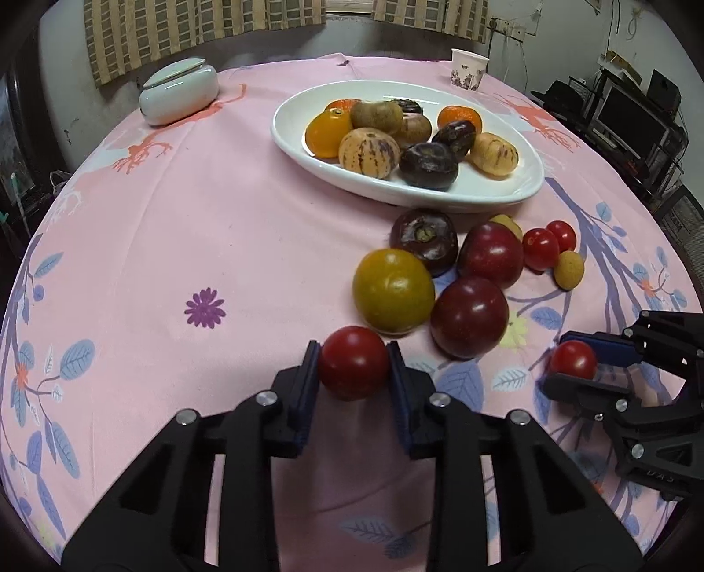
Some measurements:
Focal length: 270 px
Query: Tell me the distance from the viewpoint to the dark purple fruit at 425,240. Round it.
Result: about 0.15 m
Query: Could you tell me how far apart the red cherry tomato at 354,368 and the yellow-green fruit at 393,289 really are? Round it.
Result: about 0.04 m
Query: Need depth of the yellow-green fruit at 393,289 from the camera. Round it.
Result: about 0.11 m
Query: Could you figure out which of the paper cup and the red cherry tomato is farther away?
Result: the paper cup
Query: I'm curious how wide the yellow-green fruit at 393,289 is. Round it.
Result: about 0.04 m
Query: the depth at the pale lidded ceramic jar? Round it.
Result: about 0.26 m
